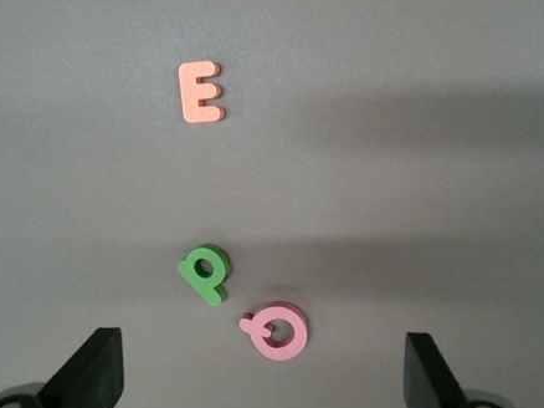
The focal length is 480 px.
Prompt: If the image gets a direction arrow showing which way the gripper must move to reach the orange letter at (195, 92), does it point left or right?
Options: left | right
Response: left

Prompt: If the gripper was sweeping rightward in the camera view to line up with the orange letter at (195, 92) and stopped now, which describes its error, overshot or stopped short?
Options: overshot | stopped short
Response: overshot

